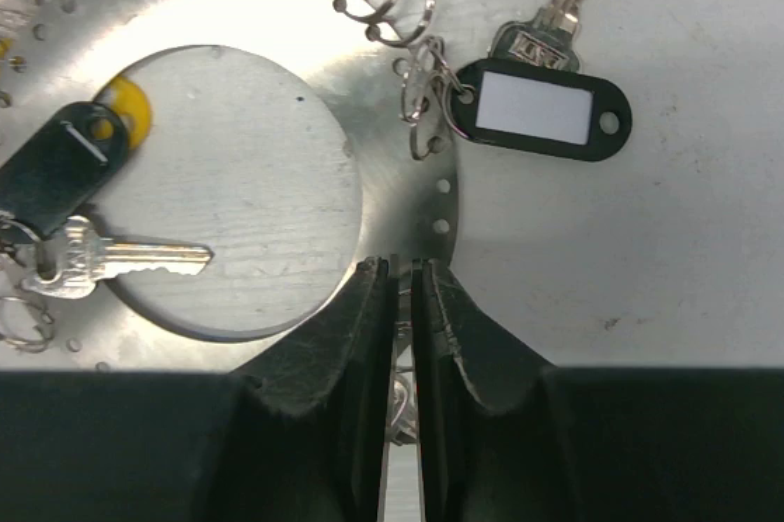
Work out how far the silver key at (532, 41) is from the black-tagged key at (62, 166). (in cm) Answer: 13 centimeters
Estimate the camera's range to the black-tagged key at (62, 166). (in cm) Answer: 17 centimeters
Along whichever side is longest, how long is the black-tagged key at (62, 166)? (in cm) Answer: 4 centimeters
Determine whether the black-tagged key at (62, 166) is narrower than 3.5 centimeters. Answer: yep
